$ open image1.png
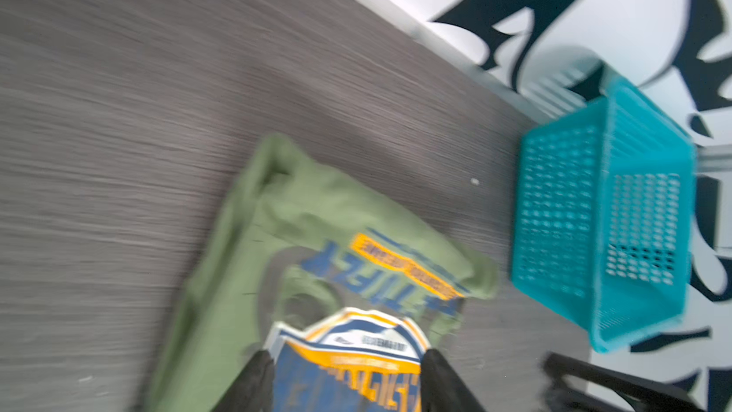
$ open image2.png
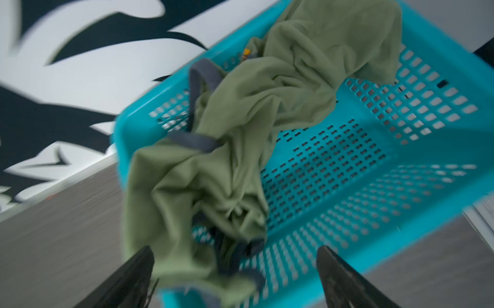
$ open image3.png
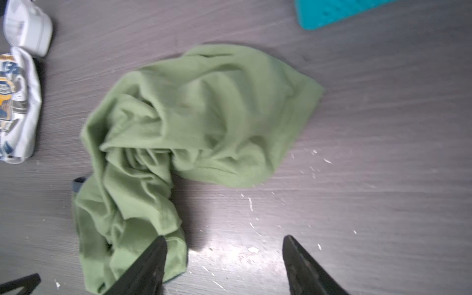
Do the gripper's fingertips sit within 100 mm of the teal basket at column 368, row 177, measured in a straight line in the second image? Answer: No
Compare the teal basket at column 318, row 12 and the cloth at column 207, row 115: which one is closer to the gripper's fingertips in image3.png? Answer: The cloth
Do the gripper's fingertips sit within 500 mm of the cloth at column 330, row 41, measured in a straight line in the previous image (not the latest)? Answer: Yes
